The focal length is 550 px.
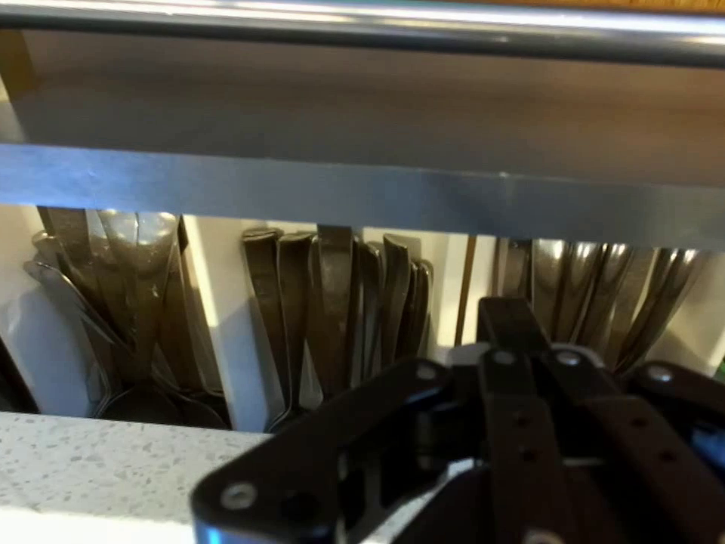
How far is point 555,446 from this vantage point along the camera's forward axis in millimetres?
89

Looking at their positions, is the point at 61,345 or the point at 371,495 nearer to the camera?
the point at 371,495

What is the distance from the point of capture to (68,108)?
18.0 centimetres

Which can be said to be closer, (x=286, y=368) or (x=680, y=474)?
(x=680, y=474)

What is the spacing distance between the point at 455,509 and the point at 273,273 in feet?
0.766

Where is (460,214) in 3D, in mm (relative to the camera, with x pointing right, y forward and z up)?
(28, 156, 16)

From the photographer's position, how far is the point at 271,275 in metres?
0.307

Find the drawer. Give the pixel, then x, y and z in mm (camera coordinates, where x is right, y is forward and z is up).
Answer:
[368,192], at (2, 156, 22)

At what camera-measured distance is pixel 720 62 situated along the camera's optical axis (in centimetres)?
15.3

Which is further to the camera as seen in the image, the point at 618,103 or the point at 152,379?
the point at 152,379

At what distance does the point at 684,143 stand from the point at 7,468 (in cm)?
24.5

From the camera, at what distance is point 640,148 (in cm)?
15.6

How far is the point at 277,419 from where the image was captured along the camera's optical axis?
36.7 cm

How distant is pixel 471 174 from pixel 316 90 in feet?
0.226

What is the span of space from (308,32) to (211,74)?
0.164 ft

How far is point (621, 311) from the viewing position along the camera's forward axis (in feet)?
0.942

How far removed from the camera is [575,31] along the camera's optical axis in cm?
15.3

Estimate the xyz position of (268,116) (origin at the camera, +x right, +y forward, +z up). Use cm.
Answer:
(-2.9, 17.4, 4.8)
